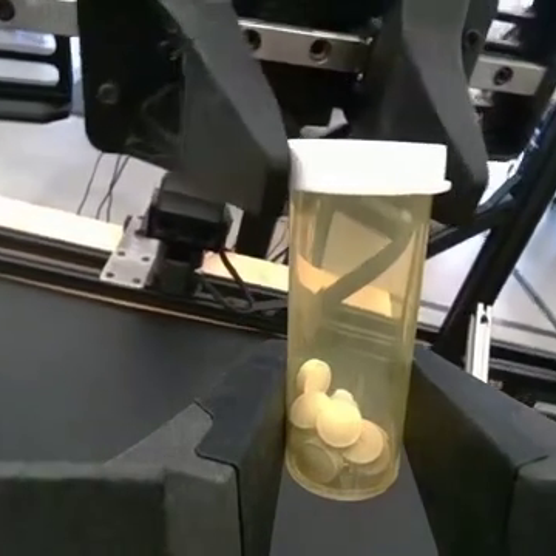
1. My camera shows the white cap; should I move up or down in this frame to point straight at it?
1. down
2. up
2
